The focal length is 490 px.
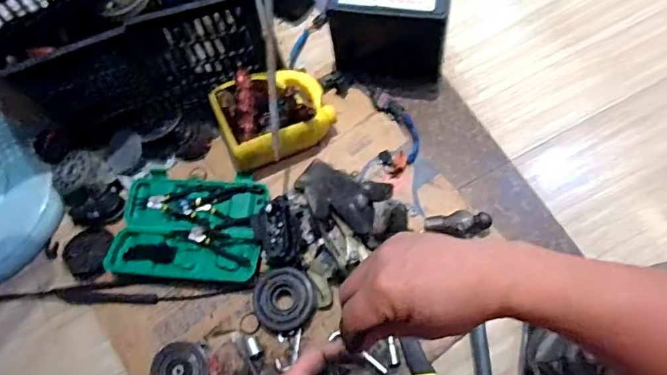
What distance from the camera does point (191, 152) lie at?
1.056m

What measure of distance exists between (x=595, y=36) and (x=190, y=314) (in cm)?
109.8

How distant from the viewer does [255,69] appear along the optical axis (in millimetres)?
995

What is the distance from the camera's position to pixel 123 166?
3.442 feet

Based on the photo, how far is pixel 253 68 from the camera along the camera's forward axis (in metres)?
0.999

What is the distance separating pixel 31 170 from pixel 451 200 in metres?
0.931

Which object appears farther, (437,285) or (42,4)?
(42,4)

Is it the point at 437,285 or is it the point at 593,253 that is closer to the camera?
the point at 437,285

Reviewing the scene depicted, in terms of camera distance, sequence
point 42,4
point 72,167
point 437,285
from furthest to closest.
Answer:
point 72,167
point 42,4
point 437,285

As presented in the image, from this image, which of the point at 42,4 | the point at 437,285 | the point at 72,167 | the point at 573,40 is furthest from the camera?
the point at 573,40

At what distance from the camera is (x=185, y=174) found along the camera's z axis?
1.020m

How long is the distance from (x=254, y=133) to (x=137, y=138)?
0.919ft

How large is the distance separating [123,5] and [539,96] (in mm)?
842

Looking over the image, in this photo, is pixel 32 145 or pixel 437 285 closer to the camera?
pixel 437 285

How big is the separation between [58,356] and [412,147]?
79.4 cm

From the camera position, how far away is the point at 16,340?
3.094 feet

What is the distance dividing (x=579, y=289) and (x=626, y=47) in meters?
1.008

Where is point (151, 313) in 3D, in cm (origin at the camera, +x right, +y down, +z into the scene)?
(-34.8, 24.1, 93.2)

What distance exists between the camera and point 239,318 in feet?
2.959

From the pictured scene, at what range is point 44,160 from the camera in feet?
3.661

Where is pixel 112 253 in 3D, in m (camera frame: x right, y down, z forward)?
(-0.429, 0.128, 0.951)

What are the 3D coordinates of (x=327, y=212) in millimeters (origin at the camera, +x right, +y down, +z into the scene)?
(-12, 48, 912)

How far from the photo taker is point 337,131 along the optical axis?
3.392 ft
